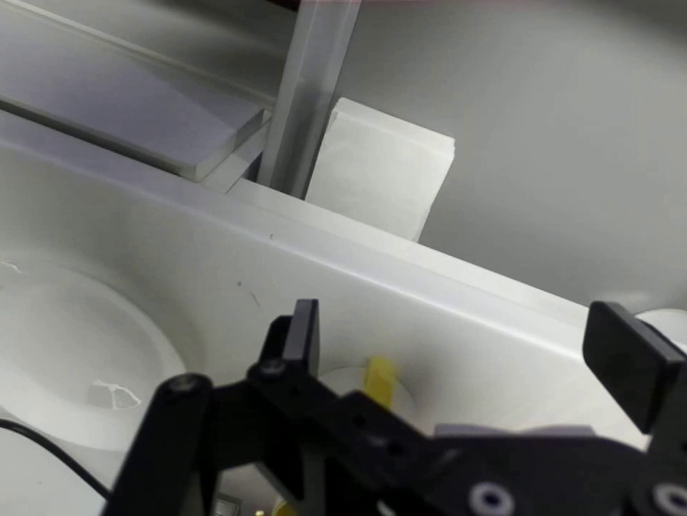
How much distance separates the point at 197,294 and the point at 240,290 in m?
0.032

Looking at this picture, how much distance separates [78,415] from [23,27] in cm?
34.5

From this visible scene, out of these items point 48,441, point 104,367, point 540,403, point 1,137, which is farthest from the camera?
point 48,441

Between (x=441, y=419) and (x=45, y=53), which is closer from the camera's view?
(x=441, y=419)

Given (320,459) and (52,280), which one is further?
(52,280)

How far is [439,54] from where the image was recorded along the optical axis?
0.407 metres

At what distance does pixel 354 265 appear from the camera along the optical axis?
0.307 metres

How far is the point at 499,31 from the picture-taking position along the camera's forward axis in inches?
15.44

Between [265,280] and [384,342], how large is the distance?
0.290 feet

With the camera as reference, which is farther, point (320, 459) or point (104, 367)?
point (104, 367)

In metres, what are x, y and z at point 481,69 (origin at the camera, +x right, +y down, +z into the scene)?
(0.116, -0.158, 0.408)

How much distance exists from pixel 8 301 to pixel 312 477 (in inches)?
13.40

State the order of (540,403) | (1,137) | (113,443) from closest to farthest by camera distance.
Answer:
(1,137) → (540,403) → (113,443)

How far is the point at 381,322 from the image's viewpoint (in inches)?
12.49

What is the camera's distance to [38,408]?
0.404 metres

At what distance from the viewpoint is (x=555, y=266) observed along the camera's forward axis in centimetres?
48.9

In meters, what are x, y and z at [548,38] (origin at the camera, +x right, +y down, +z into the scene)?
(0.164, -0.176, 0.389)

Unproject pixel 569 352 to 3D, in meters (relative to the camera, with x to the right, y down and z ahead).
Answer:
(0.143, 0.060, 0.308)

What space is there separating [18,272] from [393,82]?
322 mm

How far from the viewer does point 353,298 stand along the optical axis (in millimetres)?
311

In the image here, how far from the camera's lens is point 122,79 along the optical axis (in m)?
0.430

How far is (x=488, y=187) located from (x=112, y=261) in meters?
0.325

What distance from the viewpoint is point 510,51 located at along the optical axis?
397 millimetres
